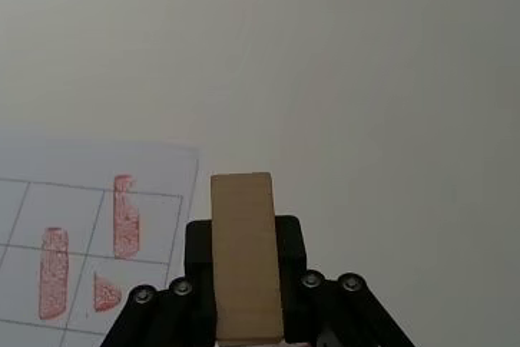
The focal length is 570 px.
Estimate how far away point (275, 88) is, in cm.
30.6
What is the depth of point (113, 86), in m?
0.31
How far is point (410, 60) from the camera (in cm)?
31.0
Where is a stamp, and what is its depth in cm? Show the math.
Location: (55, 241)
Edges: (53, 228), (53, 317)
Span in pixels = 317 - 228 = 89 px
True span ≈ 4.0 cm
Depth = focal length × true span / span in pixels = 570 × 4.0 / 89 = 25.6 cm
